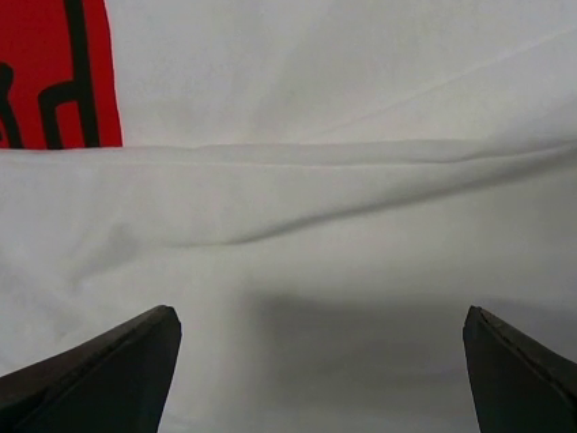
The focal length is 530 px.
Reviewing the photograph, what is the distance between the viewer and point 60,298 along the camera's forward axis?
22.7 cm

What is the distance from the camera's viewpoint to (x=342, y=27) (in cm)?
15.8

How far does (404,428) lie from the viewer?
0.180 metres

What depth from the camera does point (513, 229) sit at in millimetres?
151

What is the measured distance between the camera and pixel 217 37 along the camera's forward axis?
175 mm

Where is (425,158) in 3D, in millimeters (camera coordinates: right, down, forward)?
(41, -17, 156)

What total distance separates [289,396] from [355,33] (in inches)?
5.01

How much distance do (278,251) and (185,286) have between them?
0.136ft

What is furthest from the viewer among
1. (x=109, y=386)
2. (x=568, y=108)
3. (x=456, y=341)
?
(x=456, y=341)

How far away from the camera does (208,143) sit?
185mm

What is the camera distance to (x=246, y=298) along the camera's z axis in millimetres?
192

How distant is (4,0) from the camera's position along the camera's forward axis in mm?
204

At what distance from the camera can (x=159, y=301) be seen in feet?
0.679

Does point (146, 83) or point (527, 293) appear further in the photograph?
point (146, 83)

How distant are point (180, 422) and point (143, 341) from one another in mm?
112

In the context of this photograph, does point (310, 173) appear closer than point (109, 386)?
No

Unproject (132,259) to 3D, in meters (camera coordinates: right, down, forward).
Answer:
(-0.058, 0.017, 0.208)

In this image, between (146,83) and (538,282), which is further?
(146,83)

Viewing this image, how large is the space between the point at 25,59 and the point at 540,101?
0.584ft

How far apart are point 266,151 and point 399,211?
0.155 feet

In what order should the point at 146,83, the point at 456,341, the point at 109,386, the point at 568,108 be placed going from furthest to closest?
the point at 146,83, the point at 456,341, the point at 568,108, the point at 109,386

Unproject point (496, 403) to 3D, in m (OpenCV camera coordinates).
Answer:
(0.047, 0.042, 0.113)

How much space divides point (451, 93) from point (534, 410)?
0.092m
